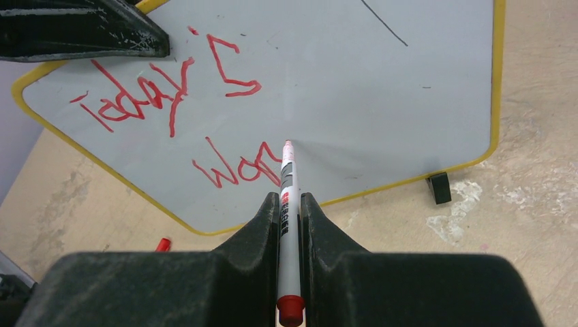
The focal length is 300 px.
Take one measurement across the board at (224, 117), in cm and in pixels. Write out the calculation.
Actual size ≈ 33.0 cm
Edges: (34, 117), (498, 117)
Size in pixels = 498 - 34 = 464 px
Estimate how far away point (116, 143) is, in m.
0.226
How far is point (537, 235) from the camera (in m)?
0.227
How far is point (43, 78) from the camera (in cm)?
18.5
